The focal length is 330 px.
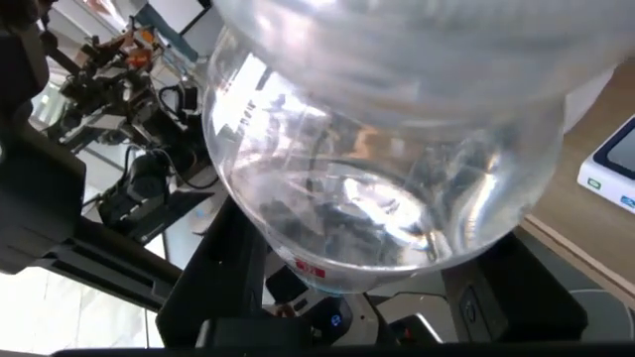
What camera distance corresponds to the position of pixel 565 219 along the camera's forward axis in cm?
50.4

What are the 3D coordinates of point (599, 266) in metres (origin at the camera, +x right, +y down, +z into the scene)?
(0.400, 0.126, 0.453)

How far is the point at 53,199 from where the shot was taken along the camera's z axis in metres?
0.22

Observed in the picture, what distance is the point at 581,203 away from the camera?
503mm

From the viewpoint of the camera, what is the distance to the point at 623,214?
469mm

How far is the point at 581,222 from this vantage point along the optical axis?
1.609 feet

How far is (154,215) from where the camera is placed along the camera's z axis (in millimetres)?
547

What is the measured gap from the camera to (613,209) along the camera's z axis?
18.83 inches

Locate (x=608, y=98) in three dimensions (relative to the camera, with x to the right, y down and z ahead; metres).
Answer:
(0.514, -0.138, 0.566)

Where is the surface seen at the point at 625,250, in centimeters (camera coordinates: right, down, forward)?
(43.1, 10.3, 44.9)

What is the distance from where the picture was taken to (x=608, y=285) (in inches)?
17.14

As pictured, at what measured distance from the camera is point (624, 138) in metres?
0.48
